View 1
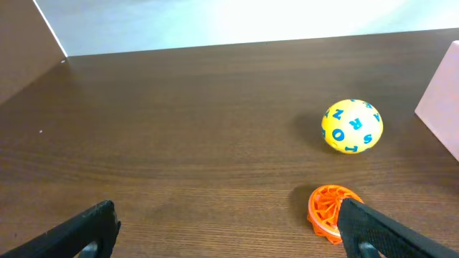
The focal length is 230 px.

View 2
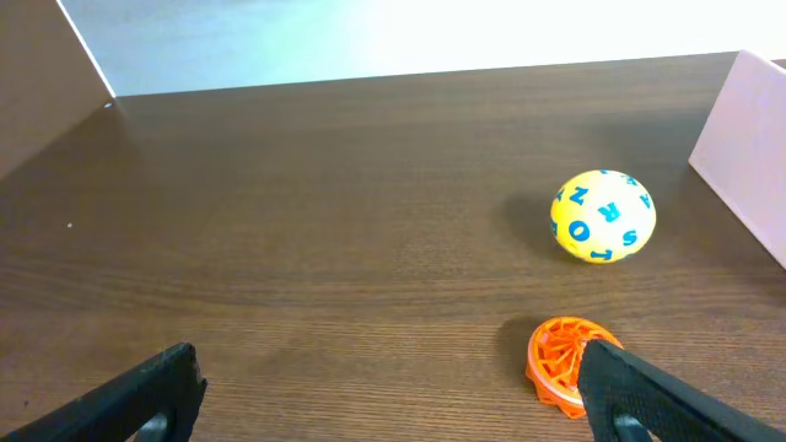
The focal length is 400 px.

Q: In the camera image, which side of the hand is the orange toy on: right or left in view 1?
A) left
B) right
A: B)
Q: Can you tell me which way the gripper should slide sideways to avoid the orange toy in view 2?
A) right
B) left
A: B)
